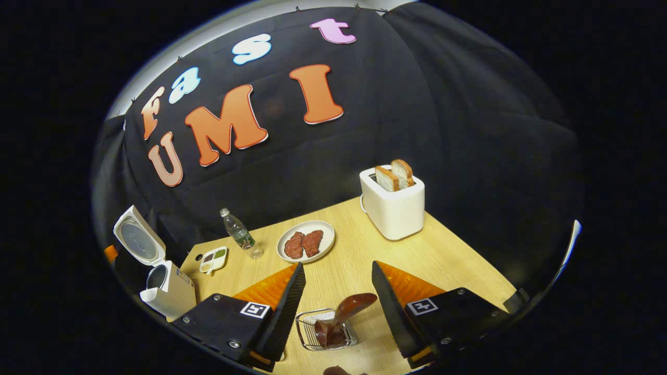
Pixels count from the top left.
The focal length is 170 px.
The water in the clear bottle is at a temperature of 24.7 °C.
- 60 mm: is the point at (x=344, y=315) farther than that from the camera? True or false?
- true
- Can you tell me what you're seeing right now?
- I see a wooden table in front of a black cloth backdrop with colourful letters on it, holding several kitchen items and foods, with my two gripper fingers in the foreground.
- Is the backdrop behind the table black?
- Yes, it's black.
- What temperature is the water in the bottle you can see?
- 24.7 °C
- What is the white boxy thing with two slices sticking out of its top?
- It's a toaster with bread in it.
